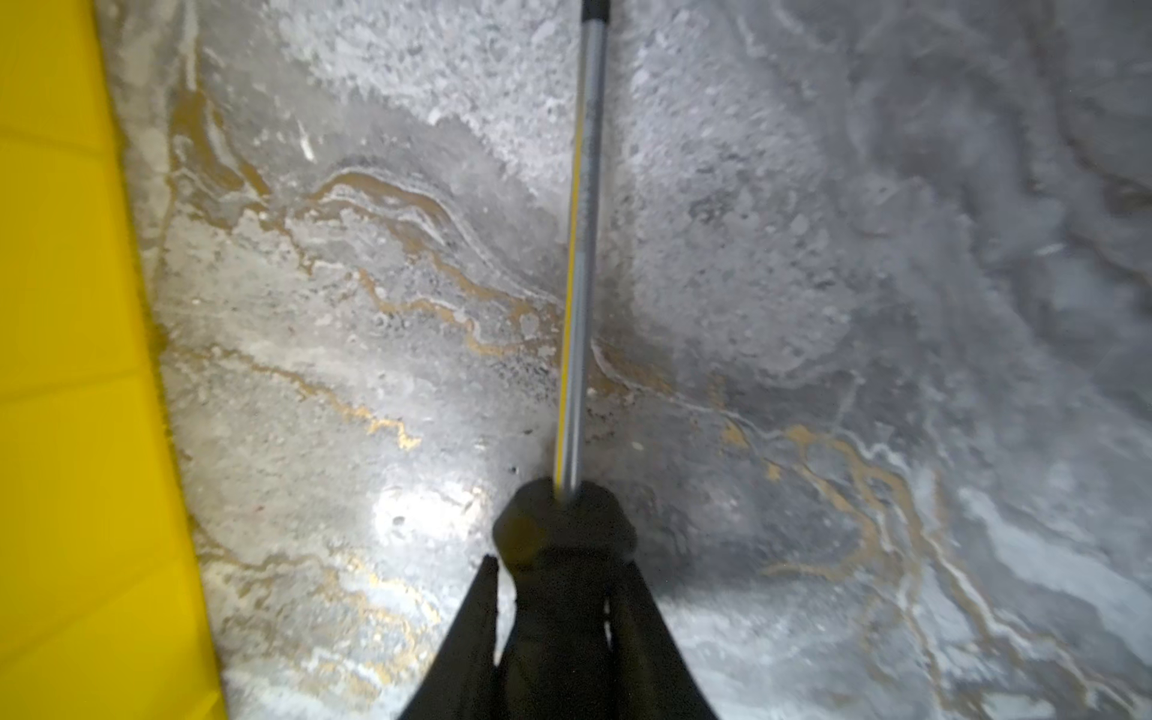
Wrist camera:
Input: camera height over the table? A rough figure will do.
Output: 10 cm
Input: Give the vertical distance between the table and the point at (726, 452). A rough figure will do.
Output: 0 cm
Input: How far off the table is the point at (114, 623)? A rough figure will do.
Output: 2 cm
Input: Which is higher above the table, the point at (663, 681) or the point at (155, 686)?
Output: The point at (663, 681)
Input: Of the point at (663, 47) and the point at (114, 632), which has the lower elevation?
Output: The point at (663, 47)
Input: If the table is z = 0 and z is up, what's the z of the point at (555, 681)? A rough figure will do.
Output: 4 cm
